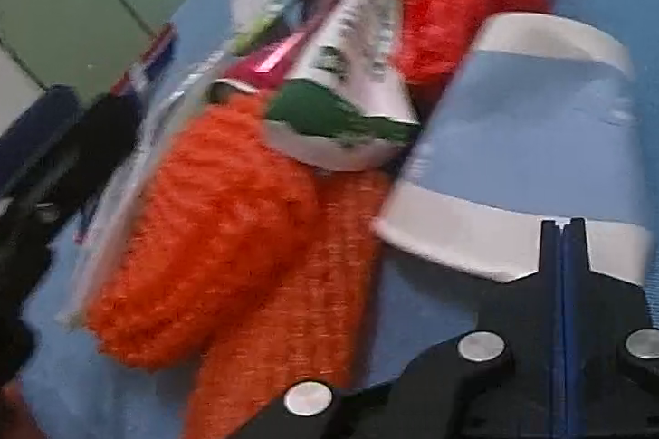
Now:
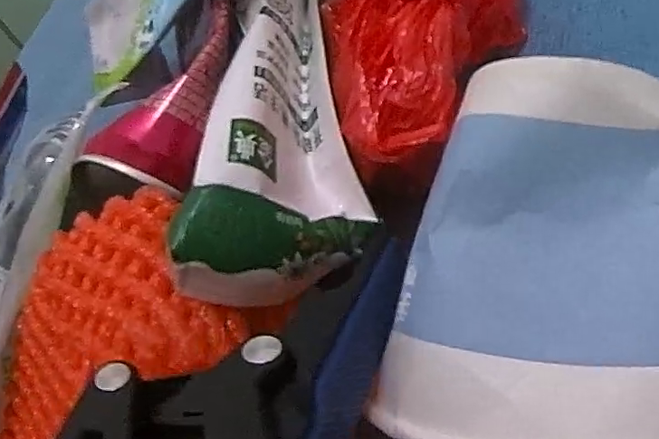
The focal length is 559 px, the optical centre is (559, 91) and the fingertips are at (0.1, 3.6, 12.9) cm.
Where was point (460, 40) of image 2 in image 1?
[482, 10]
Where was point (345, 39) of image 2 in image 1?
[406, 8]
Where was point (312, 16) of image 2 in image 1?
out of view
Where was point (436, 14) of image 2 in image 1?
out of view
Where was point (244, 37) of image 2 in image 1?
[340, 4]
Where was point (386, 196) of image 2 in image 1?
[422, 108]
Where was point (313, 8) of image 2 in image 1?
out of view
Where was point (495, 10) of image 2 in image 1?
out of view
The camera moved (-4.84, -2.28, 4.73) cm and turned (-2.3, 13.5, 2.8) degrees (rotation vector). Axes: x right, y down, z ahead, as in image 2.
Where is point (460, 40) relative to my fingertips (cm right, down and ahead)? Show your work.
Match in image 1: (482, 10)
Lens distortion: small
With the camera's turn undone = (482, 10) rotated by (2.3, -13.5, -2.8) degrees = (335, -12)
Disparity in x = 335 − 460 = -125 px
Pixels from centre = 335 − 559 = -224 px
Depth = (focal length × move right − pixels from centre × move ahead) ÷ disparity = (559 × (-4.84) − (-224) × 4.73) ÷ (-125) = (-2705.56 − (-1059.52)) ÷ (-125) = -1646.04 ÷ (-125) = 13.2 cm
Right of the camera = (x − centre x) × depth ÷ focal length = (460 − 559) × 13.2 ÷ 559 = -2.3 cm
Down from the camera = (y − centre y) × depth ÷ focal length = (40 − 91) × 13.2 ÷ 559 = -1.2 cm
From the fingertips = (right, down, depth) − fingertips = (-2.3, -1.2, 13.2) − (0.1, 3.6, 12.9) = (-2.4, -4.8, 0.3) cm
If I closed now, would that point be between the fingertips? no
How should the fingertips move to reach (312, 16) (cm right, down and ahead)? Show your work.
Match in image 1: out of view, so can't triangulate
Depth ≈ 15.4 cm
Right of the camera ≈ -7.4 cm
Down from the camera ≈ -2.2 cm
From the fingertips = (right, down, depth) − fingertips = (-7.4, -2.2, 15.4) − (0.1, 3.6, 12.9) = (-7.5, -5.8, 2.5) cm
If I closed now, would that point be between the fingertips? no
